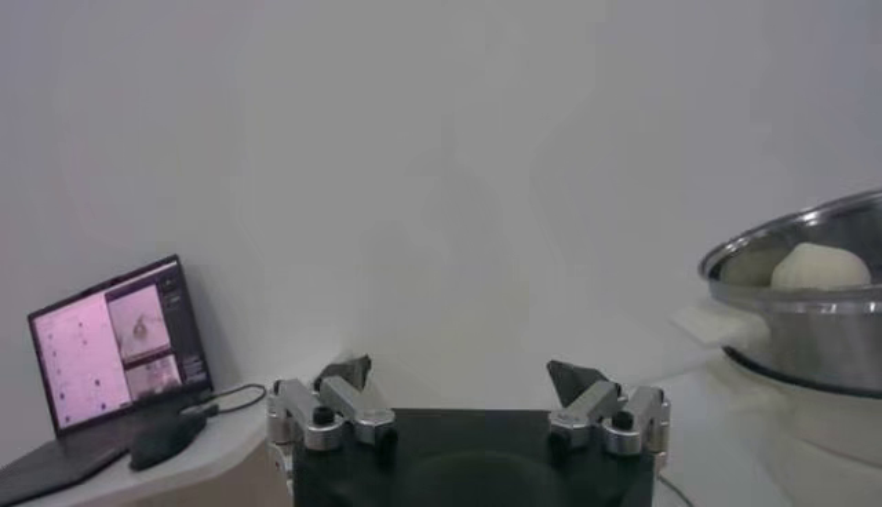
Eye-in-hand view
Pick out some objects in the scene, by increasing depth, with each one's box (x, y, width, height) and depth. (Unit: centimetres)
metal steamer pot: [699, 190, 183, 208]; 29.6 cm
white steamed bun: [770, 242, 101, 47]; 43.1 cm
black computer mouse: [130, 413, 77, 58]; 52.1 cm
black laptop: [0, 256, 212, 250]; 82.8 cm

